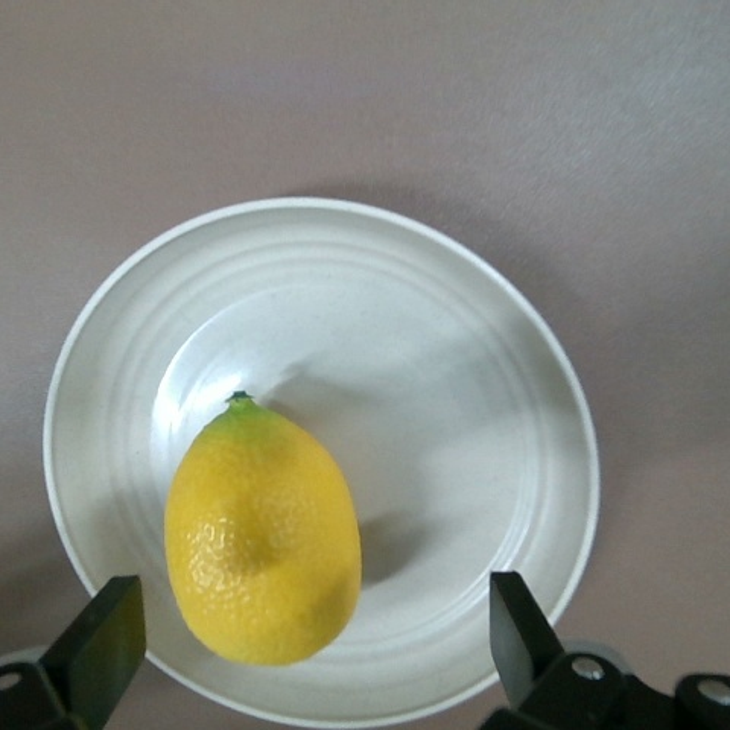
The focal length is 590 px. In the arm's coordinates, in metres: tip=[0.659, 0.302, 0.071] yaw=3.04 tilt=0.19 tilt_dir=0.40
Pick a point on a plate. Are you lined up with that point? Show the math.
Plate: pixel (361, 323)
Spot straight below the gripper: (333, 543)
Gap right in the picture ≈ 0.003 m
Gap up in the picture ≈ 0.064 m
Picture right, in the arm's axes = (cos(yaw), sin(yaw)) = (cos(3.04), sin(3.04)) = (-0.995, 0.101)
Picture up, in the arm's axes = (-sin(yaw), cos(yaw)) = (-0.101, -0.995)
Move = gap right × picture right + gap up × picture up = 0.003 × (-0.995, 0.101) + 0.064 × (-0.101, -0.995) = (-0.009, -0.063) m
New position = tip + move = (0.659, 0.302) + (-0.009, -0.063) = (0.650, 0.239) m
Distance to move = √((-0.009)² + (-0.063)²) = 0.064 m
Lined up (within 0.02 m)? 0.064 ≥ 0.02, so no
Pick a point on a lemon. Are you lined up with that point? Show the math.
Lemon: pixel (259, 517)
Spot straight below the gripper: (333, 543)
Gap right in the picture ≈ -0.019 m
Gap up in the picture ≈ 0.013 m
Picture right, in the arm's axes = (cos(yaw), sin(yaw)) = (cos(3.04), sin(3.04)) = (-0.995, 0.101)
Picture up, in the arm's axes = (-sin(yaw), cos(yaw)) = (-0.101, -0.995)
Move = gap right × picture right + gap up × picture up = -0.019 × (-0.995, 0.101) + 0.013 × (-0.101, -0.995) = (0.018, -0.015) m
New position = tip + move = (0.659, 0.302) + (0.018, -0.015) = (0.677, 0.287) m
Distance to move = √(0.018² + (-0.015)²) = 0.023 m
Lined up (within 0.02 m)? 0.023 ≥ 0.02, so no
